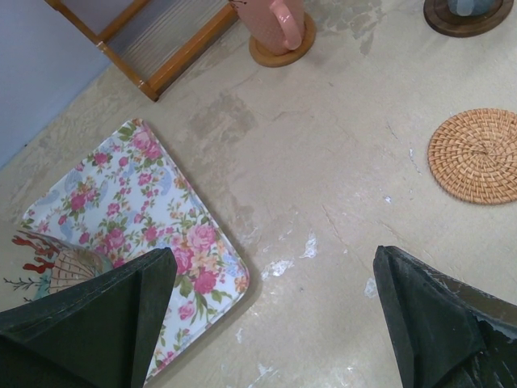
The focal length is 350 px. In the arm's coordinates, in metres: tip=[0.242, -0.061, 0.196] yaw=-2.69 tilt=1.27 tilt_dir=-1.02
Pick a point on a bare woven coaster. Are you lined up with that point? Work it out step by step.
Bare woven coaster: pixel (489, 155)
Where the gripper would land if lowered straight down: (350, 306)
Offset right in the image ≈ 0.137 m
Offset up in the image ≈ 0.125 m
Image right, in the arm's axes = (cos(yaw), sin(yaw)) = (cos(-2.69), sin(-2.69)) = (-0.900, -0.436)
Image up, in the arm's axes = (-sin(yaw), cos(yaw)) = (0.436, -0.900)
Move = offset right × image right + offset up × image up = 0.137 × (-0.900, -0.436) + 0.125 × (0.436, -0.900) = (-0.069, -0.172) m
Target = tip + move = (0.242, -0.061) + (-0.069, -0.172) = (0.173, -0.233) m
Length of the move = √((-0.069)² + (-0.172)²) = 0.185 m
Lined up (within 0.02 m)? 0.185 ≥ 0.02, so no
